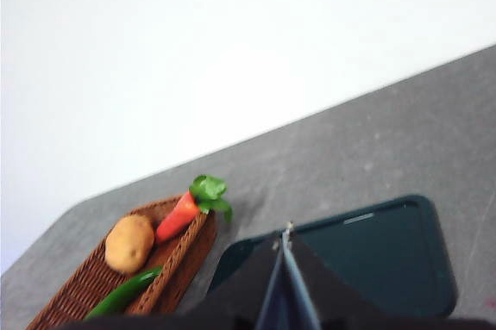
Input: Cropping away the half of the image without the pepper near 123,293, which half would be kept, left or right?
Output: Left.
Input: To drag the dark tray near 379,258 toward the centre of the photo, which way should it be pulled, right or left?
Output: Left.
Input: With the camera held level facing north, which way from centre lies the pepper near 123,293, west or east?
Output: West.
